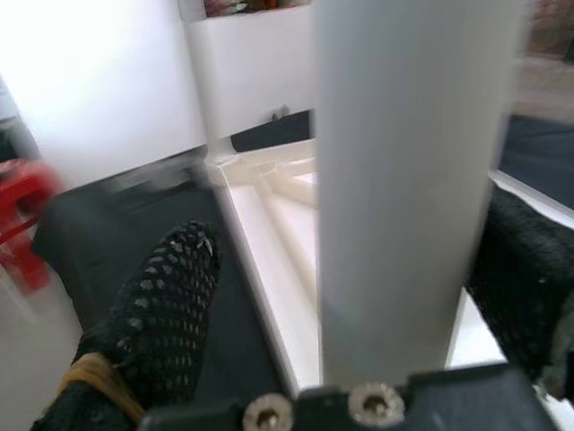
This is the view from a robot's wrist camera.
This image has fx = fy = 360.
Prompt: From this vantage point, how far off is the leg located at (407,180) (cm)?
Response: 6.4 cm, roughly.

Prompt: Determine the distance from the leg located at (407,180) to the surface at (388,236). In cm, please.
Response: approx 1.1 cm

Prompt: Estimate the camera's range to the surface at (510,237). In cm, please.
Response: Approximately 6.8 cm.

